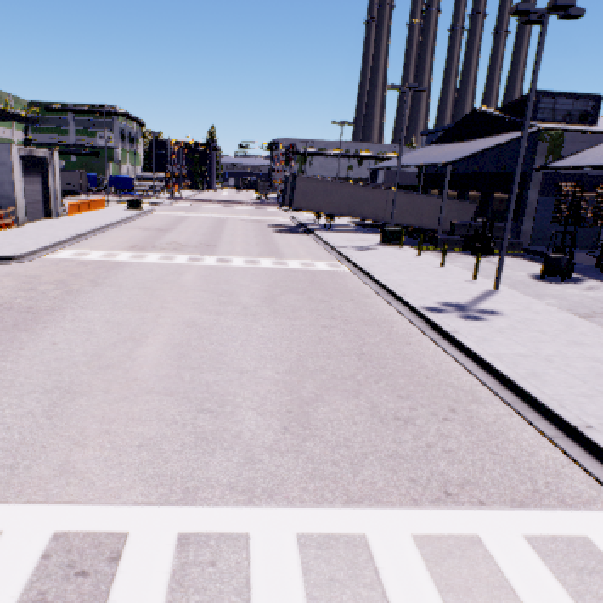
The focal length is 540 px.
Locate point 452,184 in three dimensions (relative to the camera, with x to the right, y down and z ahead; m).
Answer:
(13.95, -10.57, 53.04)

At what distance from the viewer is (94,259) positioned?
1004 inches

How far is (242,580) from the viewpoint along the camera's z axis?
5.36 metres

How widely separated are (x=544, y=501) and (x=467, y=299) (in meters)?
13.2

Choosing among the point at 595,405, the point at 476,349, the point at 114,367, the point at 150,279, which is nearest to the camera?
the point at 595,405

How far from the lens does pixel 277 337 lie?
1453 cm

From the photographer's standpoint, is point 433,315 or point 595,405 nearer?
point 595,405

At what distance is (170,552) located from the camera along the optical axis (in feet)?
18.7

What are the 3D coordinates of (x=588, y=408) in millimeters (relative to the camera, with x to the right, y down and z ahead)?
(5327, 2048, 10229)

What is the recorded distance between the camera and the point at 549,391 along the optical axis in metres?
11.0

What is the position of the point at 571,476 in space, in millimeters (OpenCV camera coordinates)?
(4047, 2668, 8127)

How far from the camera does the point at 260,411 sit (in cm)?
963

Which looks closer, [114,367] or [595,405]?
[595,405]

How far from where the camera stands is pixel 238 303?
1826 centimetres

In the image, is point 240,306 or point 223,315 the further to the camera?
point 240,306

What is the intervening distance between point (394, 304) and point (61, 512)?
14609 millimetres

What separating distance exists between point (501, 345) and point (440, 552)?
8996 mm

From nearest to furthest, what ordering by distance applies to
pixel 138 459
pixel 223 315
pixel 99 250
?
pixel 138 459, pixel 223 315, pixel 99 250

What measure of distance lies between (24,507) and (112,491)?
3.46 feet

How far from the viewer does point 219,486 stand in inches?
279

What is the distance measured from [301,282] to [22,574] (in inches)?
717

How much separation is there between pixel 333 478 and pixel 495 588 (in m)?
2.60

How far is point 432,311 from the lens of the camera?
57.9 ft
